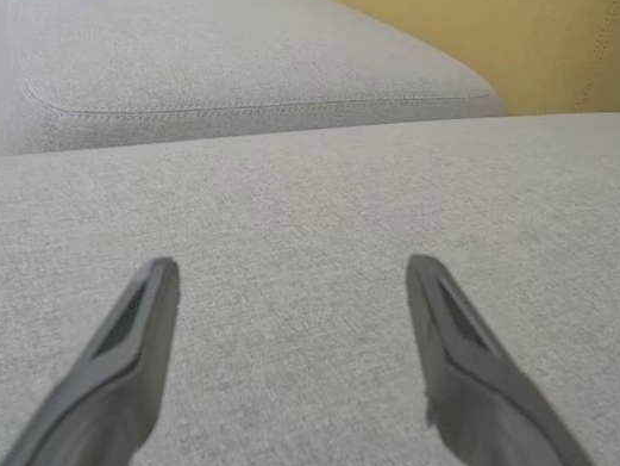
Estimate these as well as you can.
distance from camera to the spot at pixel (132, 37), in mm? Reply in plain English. From where the picture was taken, the spot at pixel (132, 37) is about 580 millimetres away.
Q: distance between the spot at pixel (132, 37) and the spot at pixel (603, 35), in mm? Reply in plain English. Between the spot at pixel (132, 37) and the spot at pixel (603, 35), the distance is 513 millimetres.
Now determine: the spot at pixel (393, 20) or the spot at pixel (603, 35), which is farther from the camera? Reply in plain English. Checking the spot at pixel (393, 20) against the spot at pixel (603, 35), the farther from the camera turns out to be the spot at pixel (393, 20).
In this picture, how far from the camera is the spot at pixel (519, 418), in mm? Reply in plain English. The spot at pixel (519, 418) lies at roughly 72 millimetres from the camera.
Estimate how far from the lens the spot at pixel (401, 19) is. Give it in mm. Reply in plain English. The camera is separated from the spot at pixel (401, 19) by 919 millimetres.
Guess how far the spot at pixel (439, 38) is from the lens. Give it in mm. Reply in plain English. The estimated depth of the spot at pixel (439, 38) from the camera is 844 millimetres.
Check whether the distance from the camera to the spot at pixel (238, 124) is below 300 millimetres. no
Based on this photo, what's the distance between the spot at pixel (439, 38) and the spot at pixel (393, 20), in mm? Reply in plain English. Measured point to point, the spot at pixel (439, 38) and the spot at pixel (393, 20) are 121 millimetres apart.
